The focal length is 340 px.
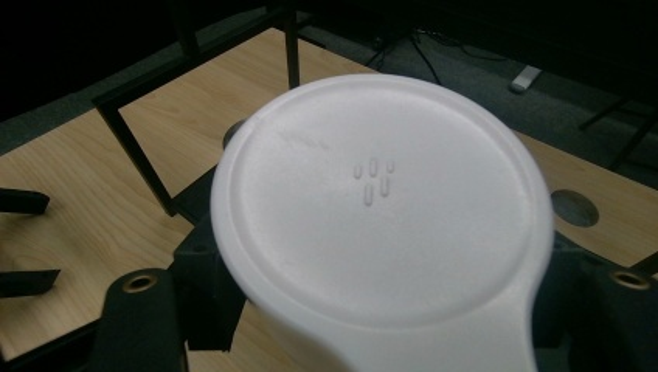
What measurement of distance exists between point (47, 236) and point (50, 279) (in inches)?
2.68

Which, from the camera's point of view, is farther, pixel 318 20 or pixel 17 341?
pixel 318 20

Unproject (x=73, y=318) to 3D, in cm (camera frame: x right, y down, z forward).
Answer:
(-21.0, 11.0, 27.6)

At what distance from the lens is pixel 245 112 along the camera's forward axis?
44.4 centimetres

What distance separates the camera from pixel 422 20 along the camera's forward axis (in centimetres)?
25.3

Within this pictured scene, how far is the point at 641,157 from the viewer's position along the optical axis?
50.42 inches

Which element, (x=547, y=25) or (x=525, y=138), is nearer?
(x=547, y=25)

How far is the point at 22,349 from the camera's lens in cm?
26.1

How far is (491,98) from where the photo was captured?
151.1cm

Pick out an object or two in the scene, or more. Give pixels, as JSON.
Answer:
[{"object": "round white lid", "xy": [384, 205]}]

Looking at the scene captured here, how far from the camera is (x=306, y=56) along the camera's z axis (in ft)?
1.75

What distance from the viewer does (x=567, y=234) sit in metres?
0.34

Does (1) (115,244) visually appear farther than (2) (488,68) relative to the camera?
No

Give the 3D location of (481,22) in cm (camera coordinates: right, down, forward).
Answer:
(10.5, -11.2, 22.9)

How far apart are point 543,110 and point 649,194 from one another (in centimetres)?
128.0

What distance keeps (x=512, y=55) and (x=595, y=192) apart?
9.72 inches

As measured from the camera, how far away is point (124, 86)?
0.25 meters

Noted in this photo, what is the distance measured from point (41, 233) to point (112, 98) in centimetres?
18.8
